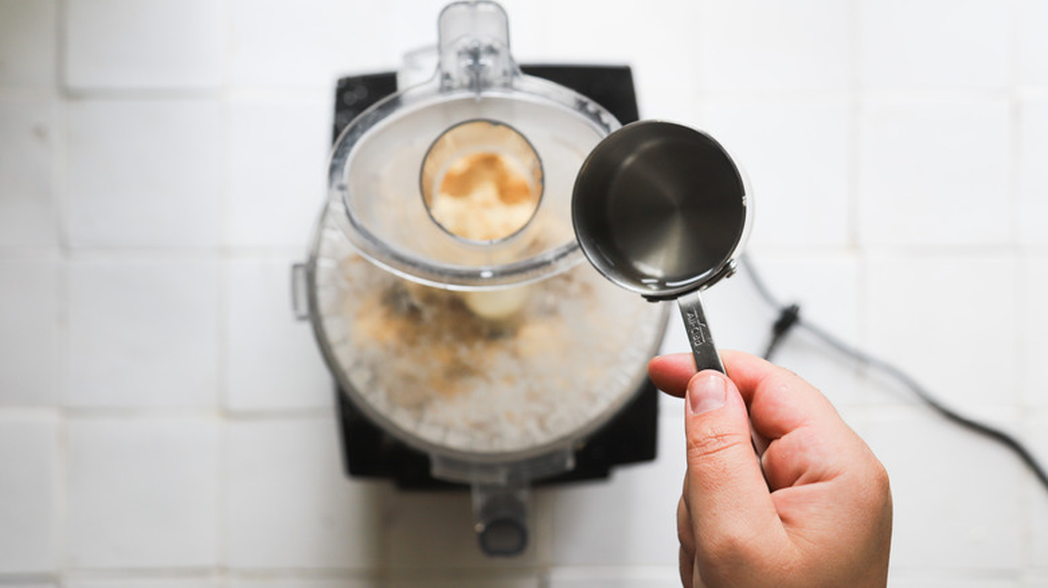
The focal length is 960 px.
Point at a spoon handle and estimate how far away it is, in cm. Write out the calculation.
Pixel: (699, 332)
Opposite edges: (687, 294), (711, 368)
Size in pixels = √((711 − 687)² + (368 − 294)²) = 78 px
True size ≈ 2.4 cm
Distance from the camera = focal length × true size ÷ size in pixels = 960 × 2.4 ÷ 78 = 29.5 cm
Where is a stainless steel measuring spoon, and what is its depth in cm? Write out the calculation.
Pixel: (663, 218)
Opposite edges: (630, 124), (722, 371)
Size in pixels = √((722 − 630)² + (371 − 124)²) = 264 px
True size ≈ 8.4 cm
Distance from the camera = focal length × true size ÷ size in pixels = 960 × 8.4 ÷ 264 = 30.5 cm
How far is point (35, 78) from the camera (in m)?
0.429
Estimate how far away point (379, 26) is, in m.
0.425
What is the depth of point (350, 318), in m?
0.344
